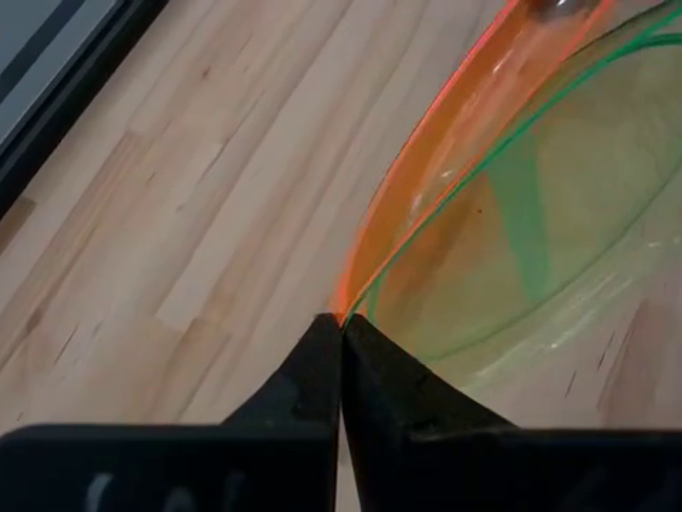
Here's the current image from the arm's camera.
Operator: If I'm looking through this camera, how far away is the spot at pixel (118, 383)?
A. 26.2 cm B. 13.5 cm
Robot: A.
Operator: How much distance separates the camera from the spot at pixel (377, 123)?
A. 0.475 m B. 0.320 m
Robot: B.
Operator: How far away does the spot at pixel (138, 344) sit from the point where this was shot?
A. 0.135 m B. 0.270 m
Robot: B.
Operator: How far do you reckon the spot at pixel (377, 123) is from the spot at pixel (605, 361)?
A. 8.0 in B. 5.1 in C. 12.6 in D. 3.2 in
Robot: A.
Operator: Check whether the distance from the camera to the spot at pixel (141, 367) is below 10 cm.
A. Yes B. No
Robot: B.
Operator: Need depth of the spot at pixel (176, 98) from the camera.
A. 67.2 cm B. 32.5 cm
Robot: B.
